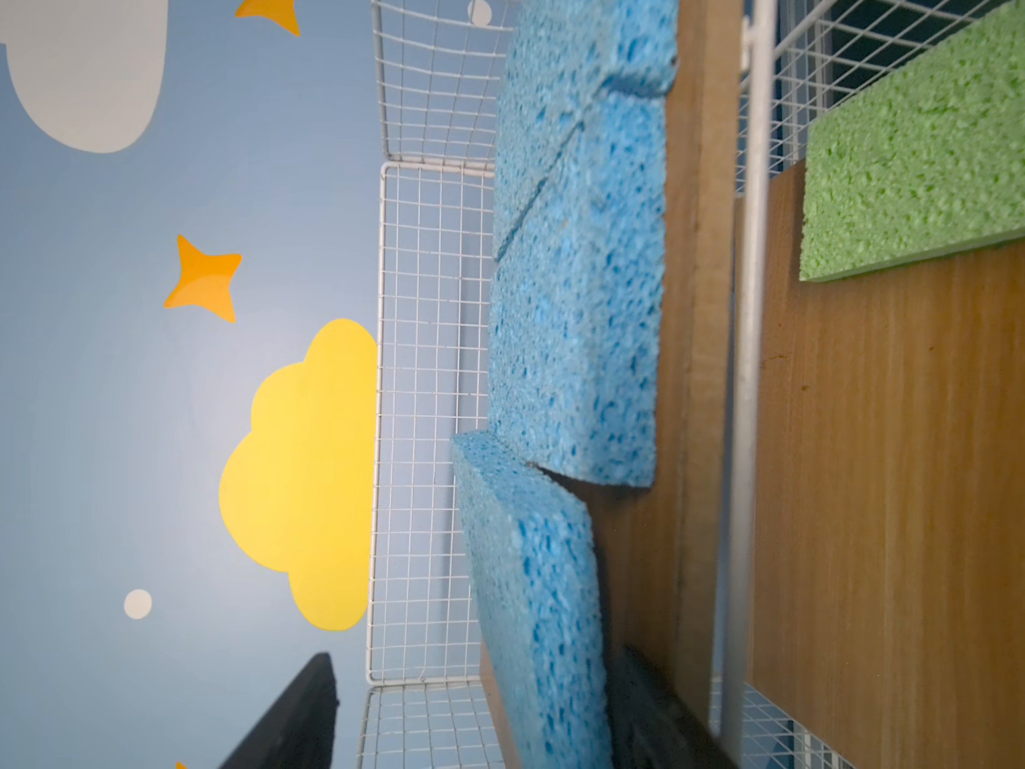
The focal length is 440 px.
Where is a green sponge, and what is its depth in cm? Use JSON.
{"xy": [969, 154], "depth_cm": 15.6}
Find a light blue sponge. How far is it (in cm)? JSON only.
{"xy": [594, 38], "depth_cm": 9.4}
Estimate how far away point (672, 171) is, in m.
0.09
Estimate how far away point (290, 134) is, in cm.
39.0
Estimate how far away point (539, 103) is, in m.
0.13
